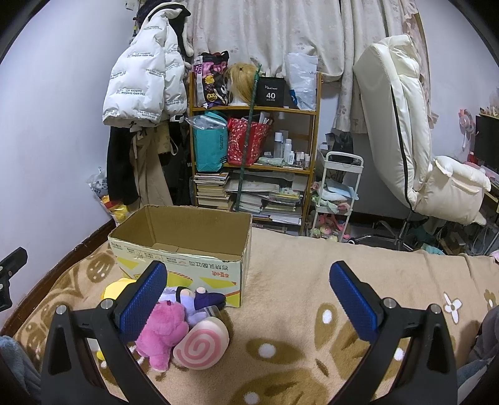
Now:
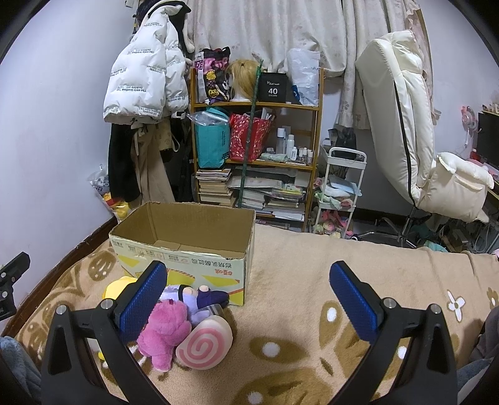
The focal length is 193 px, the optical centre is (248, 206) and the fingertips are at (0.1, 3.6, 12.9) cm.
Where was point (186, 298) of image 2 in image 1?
[183, 299]
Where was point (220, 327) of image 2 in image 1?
[216, 328]
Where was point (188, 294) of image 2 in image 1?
[185, 296]
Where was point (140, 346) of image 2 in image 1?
[138, 346]
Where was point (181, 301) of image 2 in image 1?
[178, 302]
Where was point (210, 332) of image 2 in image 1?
[207, 333]
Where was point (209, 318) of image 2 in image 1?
[206, 319]
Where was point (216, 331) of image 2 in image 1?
[212, 332]
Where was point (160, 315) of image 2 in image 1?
[159, 315]
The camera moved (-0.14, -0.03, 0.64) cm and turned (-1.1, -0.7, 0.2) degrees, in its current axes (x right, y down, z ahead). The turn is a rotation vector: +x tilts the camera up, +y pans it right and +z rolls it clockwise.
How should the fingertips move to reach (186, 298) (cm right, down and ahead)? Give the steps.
Match in image 1: (183, 299)
Lens distortion: too large to triangulate
Estimated depth ~ 24.5 cm
Right of the camera ~ -9.0 cm
Down from the camera ~ 13.1 cm
From the fingertips = (right, down, depth) - fingertips = (-9.0, 13.1, 24.5) - (0.1, 3.6, 12.9) = (-9.1, 9.5, 11.6) cm
Would the fingertips close on that exact spot? no
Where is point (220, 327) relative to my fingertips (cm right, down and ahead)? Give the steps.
Match in image 1: (216, 328)
Lens distortion: too large to triangulate
Estimated depth ~ 20.3 cm
Right of the camera ~ -3.5 cm
Down from the camera ~ 14.9 cm
From the fingertips = (right, down, depth) - fingertips = (-3.5, 14.9, 20.3) - (0.1, 3.6, 12.9) = (-3.6, 11.3, 7.4) cm
Would the fingertips close on that exact spot? no
